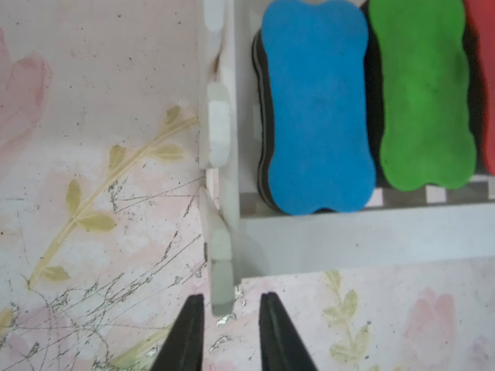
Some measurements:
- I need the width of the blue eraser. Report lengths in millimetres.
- 37 millimetres, roughly.
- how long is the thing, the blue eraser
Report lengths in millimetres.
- I'd put the blue eraser at 68 millimetres.
